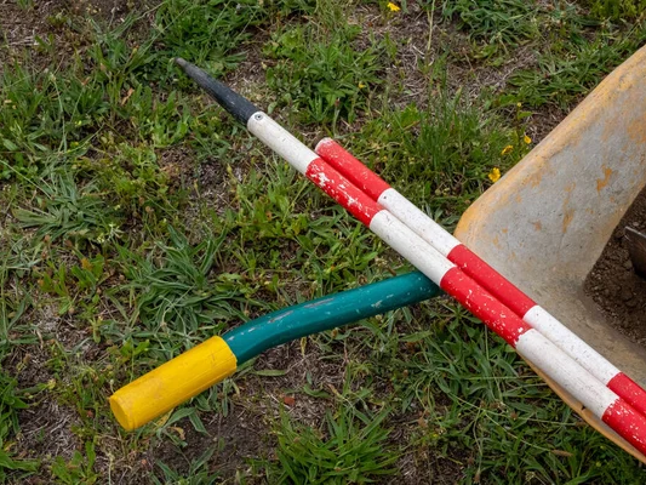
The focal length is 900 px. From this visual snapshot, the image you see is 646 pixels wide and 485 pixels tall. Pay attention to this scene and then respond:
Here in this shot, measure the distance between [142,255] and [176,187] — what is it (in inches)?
10.3

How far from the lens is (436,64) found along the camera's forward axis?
9.52ft

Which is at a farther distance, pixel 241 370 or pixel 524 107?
pixel 524 107

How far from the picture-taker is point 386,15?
120 inches

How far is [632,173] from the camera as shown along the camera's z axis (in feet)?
7.00

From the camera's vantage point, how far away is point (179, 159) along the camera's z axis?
275 centimetres

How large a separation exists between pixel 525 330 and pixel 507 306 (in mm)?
72

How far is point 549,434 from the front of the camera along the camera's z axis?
2.26 metres

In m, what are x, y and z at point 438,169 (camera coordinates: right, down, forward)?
(0.34, -0.21, 2.64)

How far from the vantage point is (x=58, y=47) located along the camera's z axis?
2.98m

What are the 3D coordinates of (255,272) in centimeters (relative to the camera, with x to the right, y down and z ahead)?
(-19, 8, 252)

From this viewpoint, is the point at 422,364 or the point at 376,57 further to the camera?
the point at 376,57

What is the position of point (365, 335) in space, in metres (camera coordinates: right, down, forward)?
(0.11, 0.25, 2.41)

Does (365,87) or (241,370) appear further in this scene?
(365,87)

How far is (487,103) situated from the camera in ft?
9.29

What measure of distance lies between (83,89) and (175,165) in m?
0.41

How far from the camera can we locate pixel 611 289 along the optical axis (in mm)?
2055

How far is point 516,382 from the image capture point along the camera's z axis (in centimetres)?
235

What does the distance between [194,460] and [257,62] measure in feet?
4.47

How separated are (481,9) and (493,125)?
1.67 ft

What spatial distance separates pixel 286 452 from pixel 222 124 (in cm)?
110
